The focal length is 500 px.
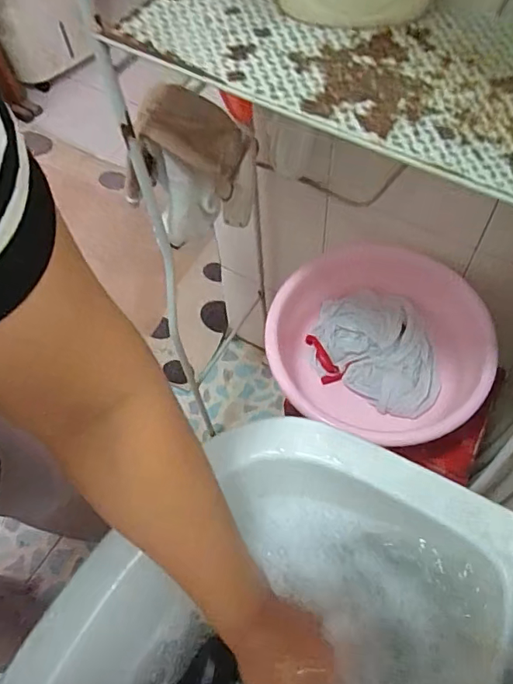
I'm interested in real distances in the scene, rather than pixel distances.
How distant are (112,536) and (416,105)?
444mm

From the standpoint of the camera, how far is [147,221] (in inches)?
29.35

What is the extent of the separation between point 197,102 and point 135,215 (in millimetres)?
173

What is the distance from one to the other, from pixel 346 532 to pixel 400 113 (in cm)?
36.7

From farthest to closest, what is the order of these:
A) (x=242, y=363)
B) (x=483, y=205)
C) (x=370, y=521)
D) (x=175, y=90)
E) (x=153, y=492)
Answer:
(x=242, y=363)
(x=483, y=205)
(x=175, y=90)
(x=370, y=521)
(x=153, y=492)

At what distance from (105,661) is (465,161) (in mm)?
486

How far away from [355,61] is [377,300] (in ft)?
1.472

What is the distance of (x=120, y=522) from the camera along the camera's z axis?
31.1 cm

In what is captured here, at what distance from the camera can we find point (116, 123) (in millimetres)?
606

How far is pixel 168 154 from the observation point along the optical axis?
0.653 meters

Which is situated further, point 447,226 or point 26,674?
point 447,226

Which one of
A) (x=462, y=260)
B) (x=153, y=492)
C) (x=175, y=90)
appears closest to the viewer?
(x=153, y=492)

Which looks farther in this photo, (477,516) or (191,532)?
(477,516)

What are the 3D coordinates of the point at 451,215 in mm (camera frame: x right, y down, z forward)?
(309, -194, 780)

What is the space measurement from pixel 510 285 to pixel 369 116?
0.491 meters

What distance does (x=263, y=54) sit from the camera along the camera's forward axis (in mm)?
522

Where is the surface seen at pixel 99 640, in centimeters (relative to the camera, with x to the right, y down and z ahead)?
(-11.5, 22.4, 37.0)

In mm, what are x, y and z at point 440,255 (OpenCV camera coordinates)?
(317, -142, 841)

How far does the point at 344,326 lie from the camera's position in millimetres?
888

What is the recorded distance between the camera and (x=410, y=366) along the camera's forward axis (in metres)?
0.838

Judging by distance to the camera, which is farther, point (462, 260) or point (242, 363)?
point (242, 363)

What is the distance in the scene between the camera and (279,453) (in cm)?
40.7

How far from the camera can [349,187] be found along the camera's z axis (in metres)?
0.805
